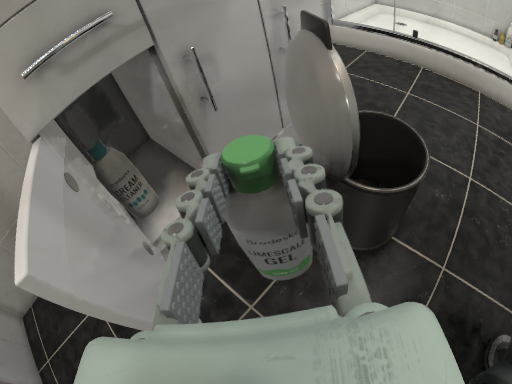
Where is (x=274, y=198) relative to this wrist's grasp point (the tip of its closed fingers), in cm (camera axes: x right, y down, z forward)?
(1.6, 1.6, 2.0)

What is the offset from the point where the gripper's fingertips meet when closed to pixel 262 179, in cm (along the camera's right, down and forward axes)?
(0.7, 0.3, 0.6)

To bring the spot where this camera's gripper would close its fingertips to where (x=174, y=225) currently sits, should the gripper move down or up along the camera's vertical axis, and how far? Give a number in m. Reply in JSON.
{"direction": "down", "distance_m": 0.025}

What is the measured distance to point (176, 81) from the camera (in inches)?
13.59

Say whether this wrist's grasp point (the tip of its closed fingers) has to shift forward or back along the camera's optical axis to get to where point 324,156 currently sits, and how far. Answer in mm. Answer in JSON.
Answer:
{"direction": "forward", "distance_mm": 113}

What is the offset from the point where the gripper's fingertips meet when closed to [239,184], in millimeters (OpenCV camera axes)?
(-8, 6, 10)

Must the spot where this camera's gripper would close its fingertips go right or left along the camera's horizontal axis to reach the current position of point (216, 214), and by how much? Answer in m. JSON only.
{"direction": "left", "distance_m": 0.018}

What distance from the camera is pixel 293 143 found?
14.8 cm

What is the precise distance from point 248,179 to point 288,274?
0.570 feet

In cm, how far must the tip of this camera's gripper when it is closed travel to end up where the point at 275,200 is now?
3.2

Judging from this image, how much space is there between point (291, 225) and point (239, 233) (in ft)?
0.142

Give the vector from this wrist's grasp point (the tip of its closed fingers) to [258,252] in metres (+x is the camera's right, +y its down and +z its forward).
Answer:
(0.005, 0.067, 0.074)

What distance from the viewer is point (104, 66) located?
0.250 m

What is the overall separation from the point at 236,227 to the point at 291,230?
0.045 m

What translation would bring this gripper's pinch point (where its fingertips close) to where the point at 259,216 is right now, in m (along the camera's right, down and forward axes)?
(0.005, 0.029, 0.029)

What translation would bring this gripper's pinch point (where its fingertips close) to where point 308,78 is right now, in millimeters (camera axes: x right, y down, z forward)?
(55, -103, 75)

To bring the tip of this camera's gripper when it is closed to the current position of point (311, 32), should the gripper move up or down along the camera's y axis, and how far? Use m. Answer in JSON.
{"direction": "up", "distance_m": 0.157}

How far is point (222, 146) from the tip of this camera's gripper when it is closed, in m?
0.361

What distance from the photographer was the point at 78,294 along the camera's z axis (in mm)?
142

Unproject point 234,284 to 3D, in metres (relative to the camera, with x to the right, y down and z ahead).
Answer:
(-0.048, 0.207, 0.522)
